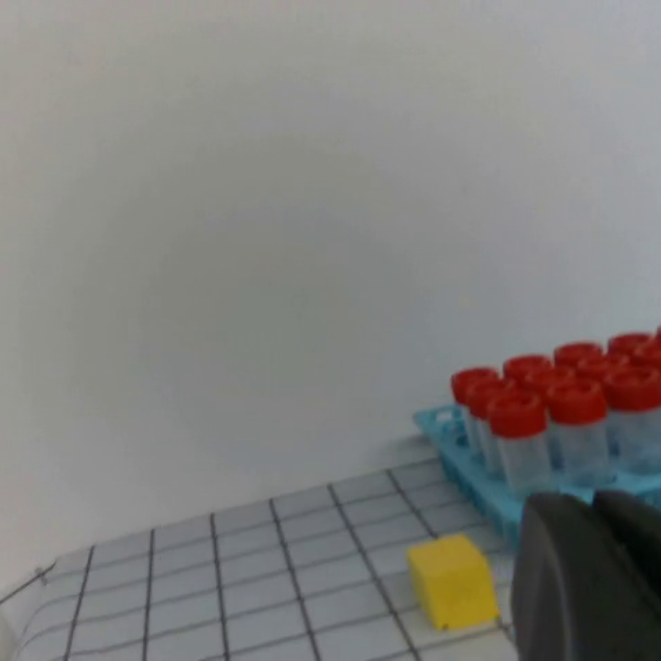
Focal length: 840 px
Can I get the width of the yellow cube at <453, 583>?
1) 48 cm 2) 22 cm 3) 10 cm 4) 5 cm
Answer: 4
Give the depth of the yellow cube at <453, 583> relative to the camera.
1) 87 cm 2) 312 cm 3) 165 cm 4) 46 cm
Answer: 4
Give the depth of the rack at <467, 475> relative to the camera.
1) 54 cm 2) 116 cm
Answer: 1
